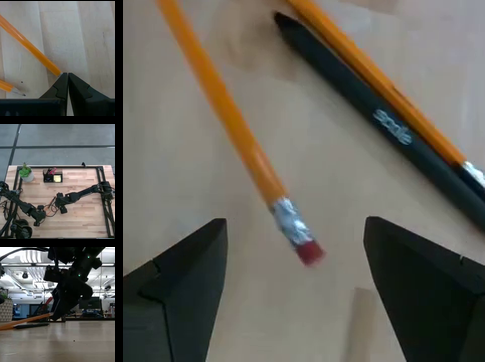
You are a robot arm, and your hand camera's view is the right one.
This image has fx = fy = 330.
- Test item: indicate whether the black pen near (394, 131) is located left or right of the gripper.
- That's right.
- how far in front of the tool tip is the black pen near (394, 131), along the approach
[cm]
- 4.3 cm along the approach axis.
